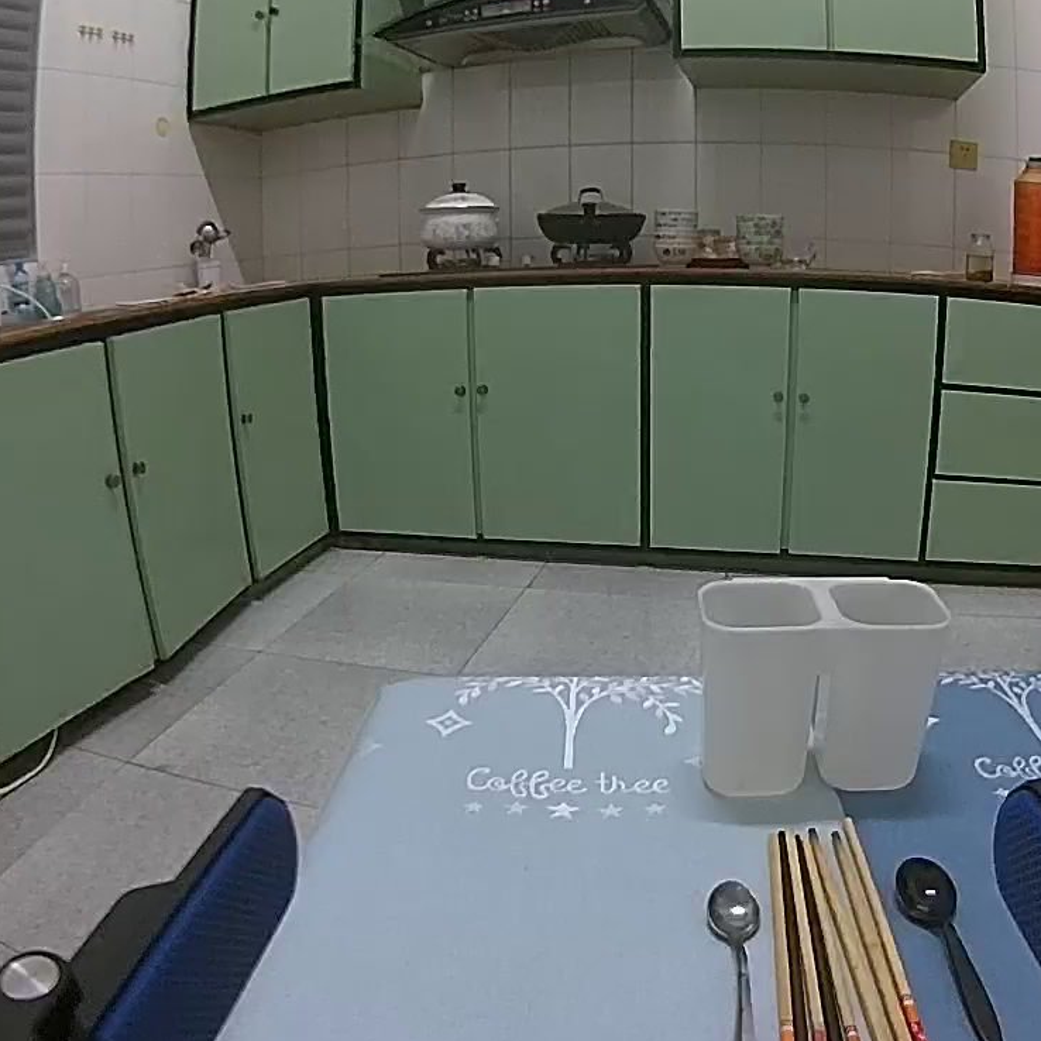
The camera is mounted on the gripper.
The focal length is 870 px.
The width across the white two-compartment holder at (x=845, y=660) works out to 14.2cm.
By my estimate, the metal spoon at (x=735, y=914) is 41.9cm from the camera.
